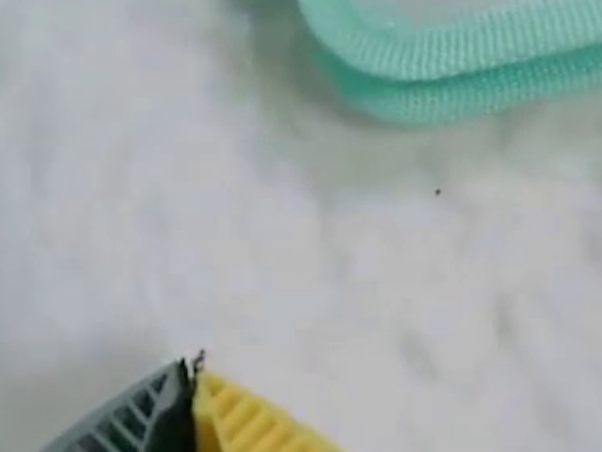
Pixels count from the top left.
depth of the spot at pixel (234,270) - 5.9 in
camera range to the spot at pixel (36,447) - 5.7 in
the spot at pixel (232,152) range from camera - 6.1 in
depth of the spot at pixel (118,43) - 6.5 in
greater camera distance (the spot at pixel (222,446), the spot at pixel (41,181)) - the spot at pixel (41,181)
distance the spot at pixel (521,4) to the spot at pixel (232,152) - 2.6 in
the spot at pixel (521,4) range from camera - 6.2 in
